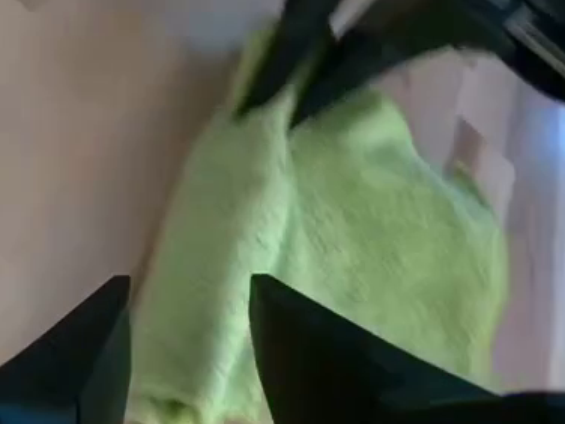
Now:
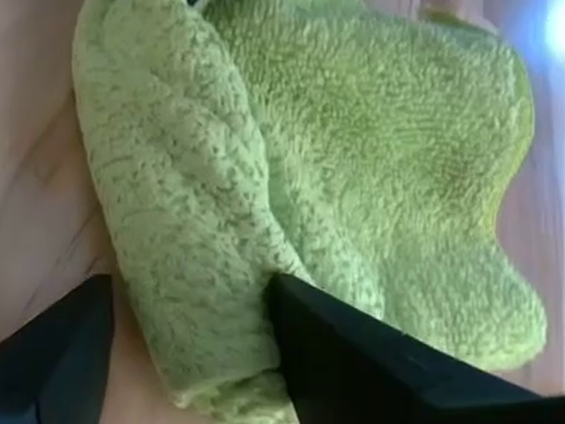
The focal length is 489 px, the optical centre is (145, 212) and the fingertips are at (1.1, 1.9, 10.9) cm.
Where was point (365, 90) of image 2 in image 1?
[394, 227]
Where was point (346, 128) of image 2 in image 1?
[379, 255]
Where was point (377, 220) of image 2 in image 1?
[395, 327]
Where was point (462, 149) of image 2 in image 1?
[457, 287]
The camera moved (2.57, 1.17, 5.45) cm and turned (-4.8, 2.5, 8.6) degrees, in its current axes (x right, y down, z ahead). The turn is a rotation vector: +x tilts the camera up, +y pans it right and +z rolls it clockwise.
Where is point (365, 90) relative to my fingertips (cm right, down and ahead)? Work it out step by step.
Match in image 1: (394, 227)
Lens distortion: small
With the camera's turn undone = (394, 227) rotated by (4.8, -2.5, -8.6) degrees = (365, 151)
Parallax in y = 151 - 90 = 61 px
Pixels from centre = 151 - 212 = -61 px
Depth = (focal length × move down - pixels from centre × move ahead) / parallax = (489 × 1.17 - (-61) × 5.45) / 61 = (572.13 - (-332.45)) / 61 = 904.58 / 61 = 14.8 cm
Right of the camera = (x - centre x) × depth / focal length = (365 - 145) × 14.8 / 489 = 6.7 cm
Down from the camera = (y - centre y) × depth / focal length = (90 - 212) × 14.8 / 489 = -3.7 cm
Offset = (right, down, depth) - fingertips = (6.7, -3.7, 14.8) - (1.1, 1.9, 10.9) = (5.6, -5.6, 3.9) cm
Is that point where the fingertips would close? no
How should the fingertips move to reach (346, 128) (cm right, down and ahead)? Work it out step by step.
Match in image 1: (379, 255)
Lens distortion: small
With the camera's turn undone = (379, 255) rotated by (4.8, -2.5, -8.6) degrees = (354, 181)
Parallax in y = 181 - 128 = 53 px
Pixels from centre = 181 - 212 = -31 px
Depth = (focal length × move down - pixels from centre × move ahead) / parallax = (489 × 1.17 - (-31) × 5.45) / 53 = (572.13 - (-168.95)) / 53 = 741.08 / 53 = 14.0 cm
Right of the camera = (x - centre x) × depth / focal length = (346 - 145) × 14.0 / 489 = 5.8 cm
Down from the camera = (y - centre y) × depth / focal length = (128 - 212) × 14.0 / 489 = -2.4 cm
Offset = (right, down, depth) - fingertips = (5.8, -2.4, 14.0) - (1.1, 1.9, 10.9) = (4.7, -4.3, 3.1) cm
Is that point where the fingertips would close? no
